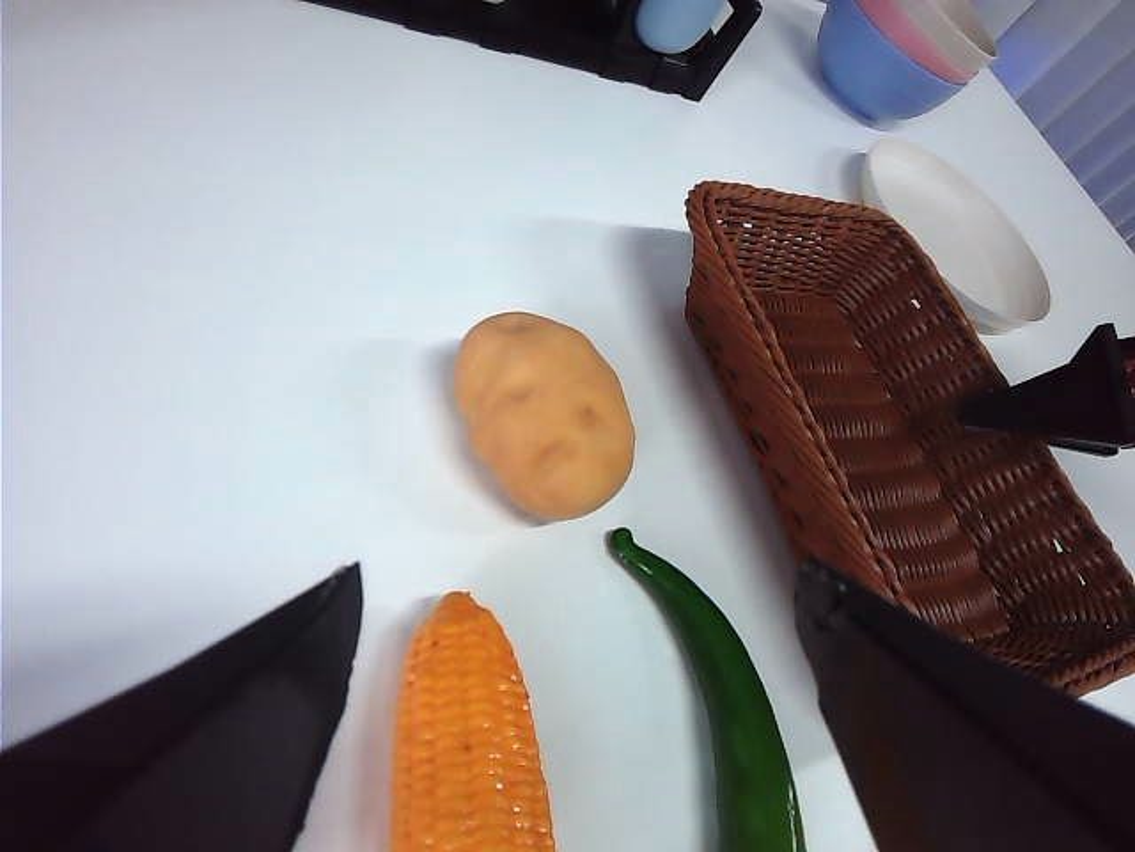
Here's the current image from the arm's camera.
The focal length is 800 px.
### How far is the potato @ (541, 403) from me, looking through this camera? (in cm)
Maybe 30 cm.

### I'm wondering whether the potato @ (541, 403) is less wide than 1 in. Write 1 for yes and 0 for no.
0

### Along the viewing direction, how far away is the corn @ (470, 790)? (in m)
Close to 0.23 m.

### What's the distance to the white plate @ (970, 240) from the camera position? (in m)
I'd say 0.73 m.

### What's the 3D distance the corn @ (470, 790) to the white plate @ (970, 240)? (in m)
Roughly 0.68 m in a straight line.

